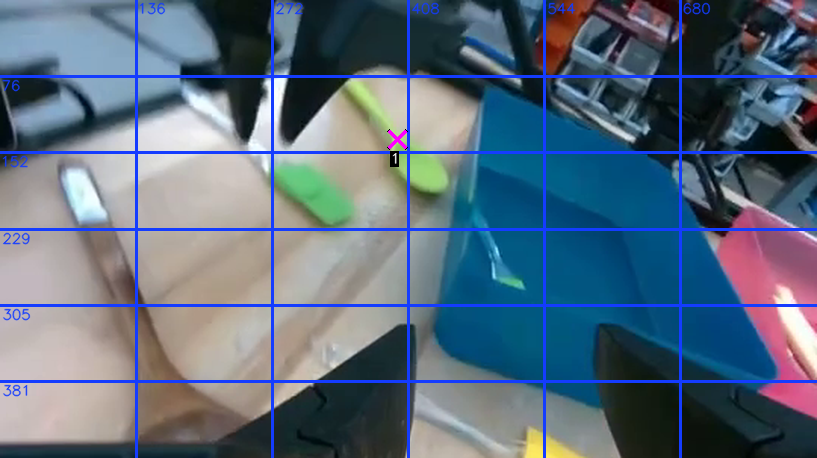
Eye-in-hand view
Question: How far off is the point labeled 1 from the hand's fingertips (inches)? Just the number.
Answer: 12.5

